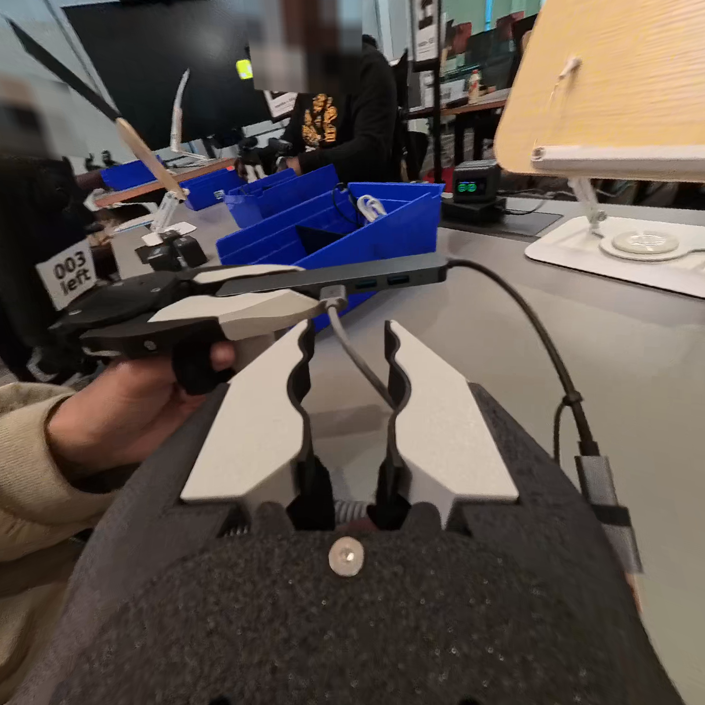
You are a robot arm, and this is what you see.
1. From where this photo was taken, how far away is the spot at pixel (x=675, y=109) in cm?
About 25.7 centimeters from the camera.
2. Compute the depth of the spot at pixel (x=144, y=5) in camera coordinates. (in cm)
About 247.3 centimeters.
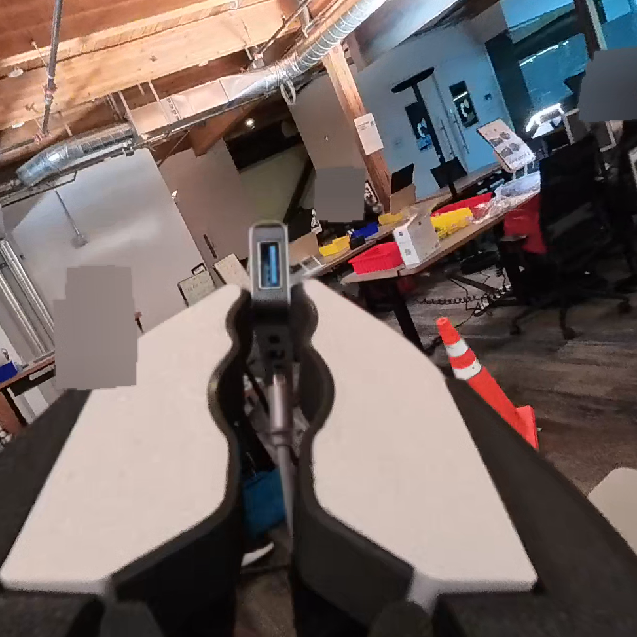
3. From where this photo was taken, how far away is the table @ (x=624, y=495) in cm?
About 102.4 centimeters from the camera.
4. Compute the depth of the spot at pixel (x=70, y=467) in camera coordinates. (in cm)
About 7.4 centimeters.
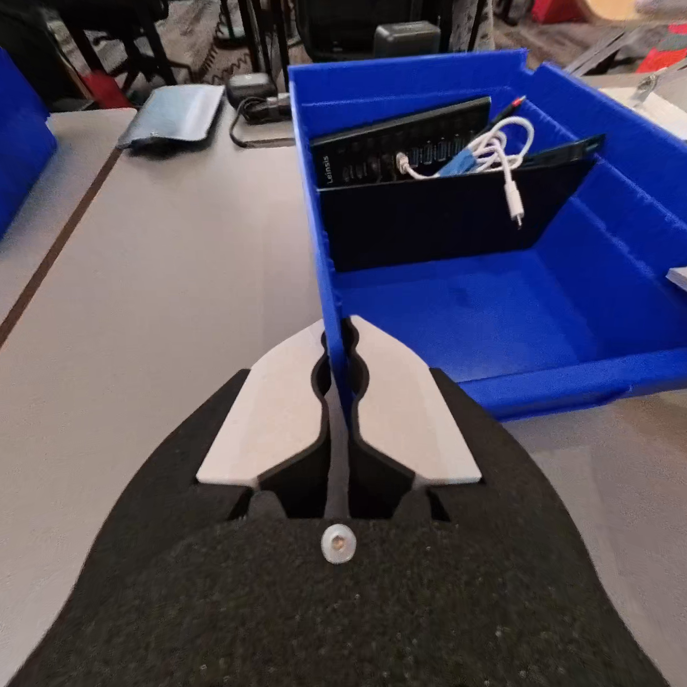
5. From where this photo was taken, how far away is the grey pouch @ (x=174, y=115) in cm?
About 39.5 centimeters from the camera.
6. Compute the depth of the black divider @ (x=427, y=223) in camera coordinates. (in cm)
About 21.7 centimeters.
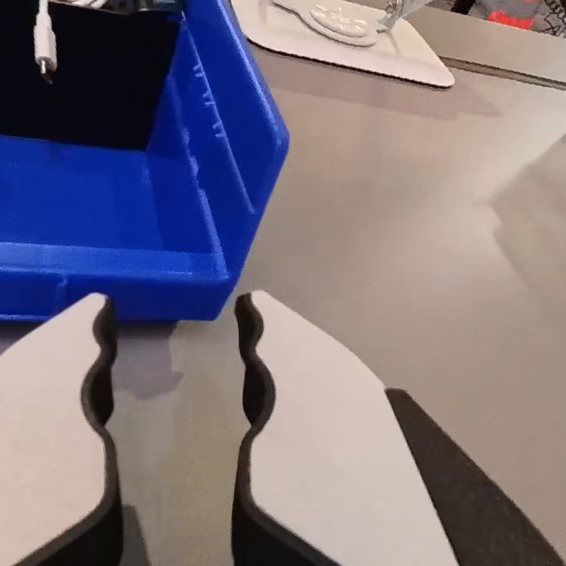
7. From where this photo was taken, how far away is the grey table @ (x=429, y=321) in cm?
About 30.2 centimeters from the camera.
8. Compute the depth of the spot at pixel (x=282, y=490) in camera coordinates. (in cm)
About 7.2 centimeters.
